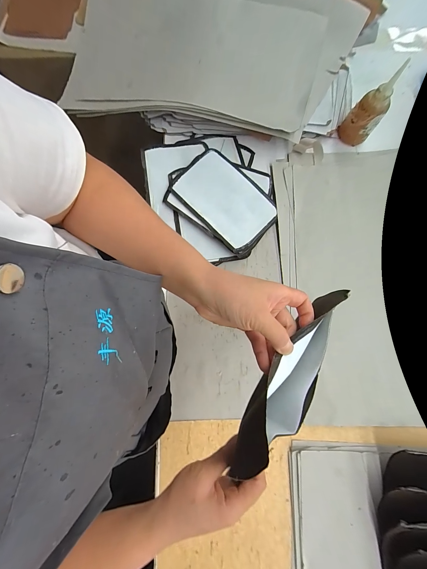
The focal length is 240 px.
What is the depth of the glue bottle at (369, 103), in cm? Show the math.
Edge pixels: (410, 59), (341, 142)
Physical span ~ 21.8 cm
Span in pixels = sqrt((410 - 341)**2 + (142 - 59)**2) = 108 px
Distance from the camera = focal length * physical span / span in pixels = 240 * 21.8 / 108 = 48.4 cm
